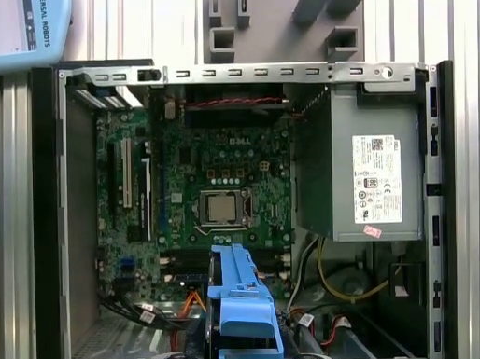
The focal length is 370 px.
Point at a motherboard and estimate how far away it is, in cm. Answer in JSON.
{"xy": [183, 188], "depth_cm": 46.4}
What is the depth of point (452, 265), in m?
0.31
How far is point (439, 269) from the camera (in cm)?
31.5
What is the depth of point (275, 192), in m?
0.47
